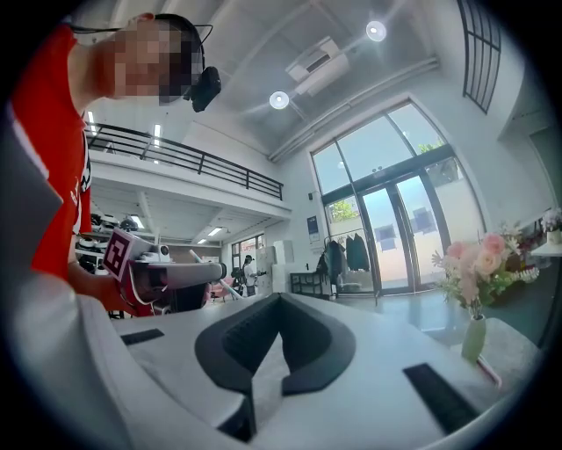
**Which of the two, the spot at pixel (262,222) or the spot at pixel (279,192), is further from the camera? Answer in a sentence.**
Of the spot at pixel (262,222) and the spot at pixel (279,192), the one farther from the camera is the spot at pixel (262,222).

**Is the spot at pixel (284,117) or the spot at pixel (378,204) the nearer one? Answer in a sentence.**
Looking at the spot at pixel (284,117) and the spot at pixel (378,204), the camera sits closer to the spot at pixel (378,204).

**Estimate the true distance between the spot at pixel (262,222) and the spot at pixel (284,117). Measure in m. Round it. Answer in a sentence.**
In the real scene, the spot at pixel (262,222) and the spot at pixel (284,117) are separated by 3.8 metres, point to point.

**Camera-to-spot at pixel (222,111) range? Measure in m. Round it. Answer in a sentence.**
Seen from the camera, the spot at pixel (222,111) lies at a depth of 3.2 metres.

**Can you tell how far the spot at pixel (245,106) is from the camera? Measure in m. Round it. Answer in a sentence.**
The spot at pixel (245,106) has a depth from the camera of 3.2 metres.

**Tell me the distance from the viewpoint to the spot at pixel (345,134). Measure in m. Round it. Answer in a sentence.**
The spot at pixel (345,134) sits 3.4 metres from the camera.

